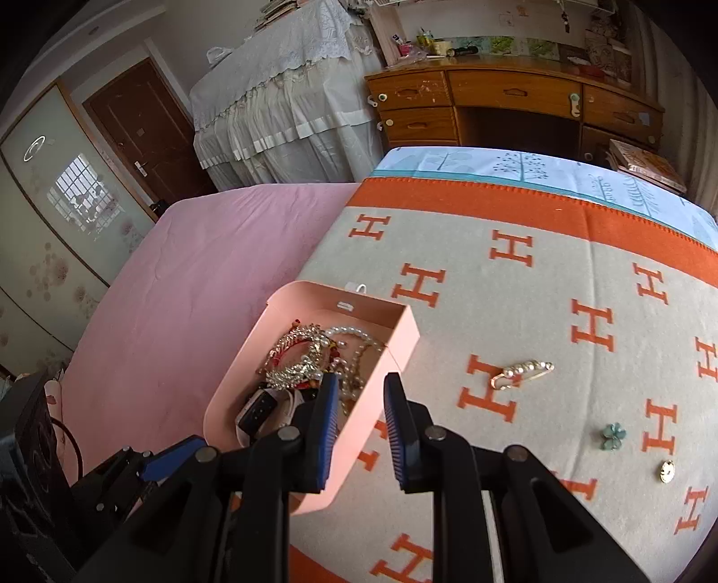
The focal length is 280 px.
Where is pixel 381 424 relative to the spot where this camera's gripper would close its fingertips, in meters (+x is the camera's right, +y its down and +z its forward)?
(0.015, 0.055, 0.073)

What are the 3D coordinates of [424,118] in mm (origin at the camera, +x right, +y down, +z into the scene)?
(263, -778, 900)

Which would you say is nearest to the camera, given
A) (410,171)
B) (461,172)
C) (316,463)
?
(316,463)

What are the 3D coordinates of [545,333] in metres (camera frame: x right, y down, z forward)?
(0.155, 0.021, 0.192)

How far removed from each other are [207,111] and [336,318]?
2.084m

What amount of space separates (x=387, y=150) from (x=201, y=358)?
4.030 ft

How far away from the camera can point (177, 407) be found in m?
0.458

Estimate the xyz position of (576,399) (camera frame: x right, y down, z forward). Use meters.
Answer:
(0.166, 0.069, 0.154)

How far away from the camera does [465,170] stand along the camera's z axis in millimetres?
348

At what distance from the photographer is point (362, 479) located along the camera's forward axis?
182mm

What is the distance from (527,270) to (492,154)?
0.252m

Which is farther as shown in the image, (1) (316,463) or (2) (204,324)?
(2) (204,324)

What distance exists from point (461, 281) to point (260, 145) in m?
1.493

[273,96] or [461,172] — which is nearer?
[461,172]

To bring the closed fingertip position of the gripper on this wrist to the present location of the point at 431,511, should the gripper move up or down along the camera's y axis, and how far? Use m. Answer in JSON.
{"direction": "down", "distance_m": 0.107}

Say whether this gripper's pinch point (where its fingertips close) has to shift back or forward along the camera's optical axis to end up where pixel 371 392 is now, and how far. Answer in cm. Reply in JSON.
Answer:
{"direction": "forward", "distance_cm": 5.1}

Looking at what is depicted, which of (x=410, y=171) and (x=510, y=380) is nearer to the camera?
(x=510, y=380)

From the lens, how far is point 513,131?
83.2 cm

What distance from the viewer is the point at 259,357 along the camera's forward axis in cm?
25.3

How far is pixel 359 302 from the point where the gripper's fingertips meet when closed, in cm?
10.8

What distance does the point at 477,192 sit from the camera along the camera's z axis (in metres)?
0.311

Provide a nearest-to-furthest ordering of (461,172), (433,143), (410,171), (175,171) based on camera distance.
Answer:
(461,172) → (410,171) → (433,143) → (175,171)

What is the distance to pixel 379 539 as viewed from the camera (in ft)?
0.490

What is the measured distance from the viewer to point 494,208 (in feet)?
0.937

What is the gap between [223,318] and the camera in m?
0.549

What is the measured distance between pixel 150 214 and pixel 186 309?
1.963 meters

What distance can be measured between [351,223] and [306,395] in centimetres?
23.3
